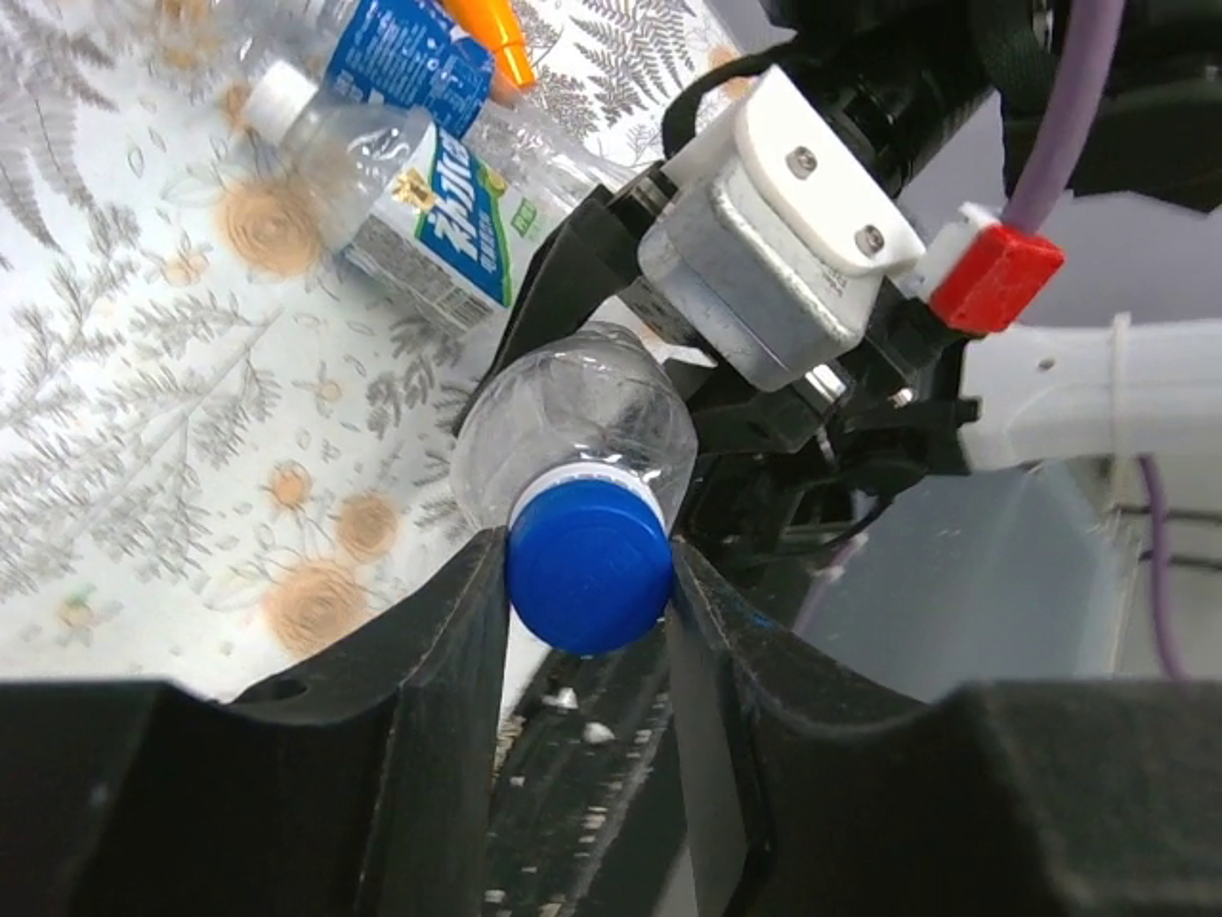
* **the white bottle cap at (277, 100) max extent:** 3.0 cm
* **the blue cap at (592, 568) aperture needed:** 2.9 cm
